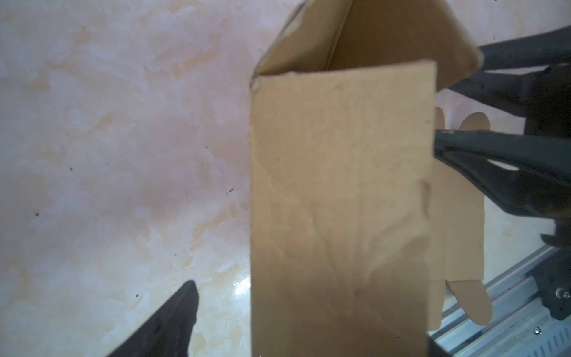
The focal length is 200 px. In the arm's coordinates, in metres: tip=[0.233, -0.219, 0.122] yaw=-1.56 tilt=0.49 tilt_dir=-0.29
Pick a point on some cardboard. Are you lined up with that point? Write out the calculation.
Cardboard: pixel (342, 127)
Where the gripper would land: (262, 229)
Gap right in the image ≈ 0.012 m
Gap up in the image ≈ 0.063 m
Image right, in the arm's axes = (cos(yaw), sin(yaw)) = (cos(-1.56), sin(-1.56)) = (0.011, -1.000)
Image up, in the arm's axes = (-sin(yaw), cos(yaw)) = (1.000, 0.011)
Move = gap right × image right + gap up × image up = 0.012 × (0.011, -1.000) + 0.063 × (1.000, 0.011) = (0.063, -0.011) m
Goal = tip + move = (0.233, -0.219) + (0.063, -0.011) = (0.296, -0.230) m
Length of the move = √(0.063² + (-0.011)²) = 0.064 m
Lined up (within 0.02 m)? 0.064 ≥ 0.02, so no
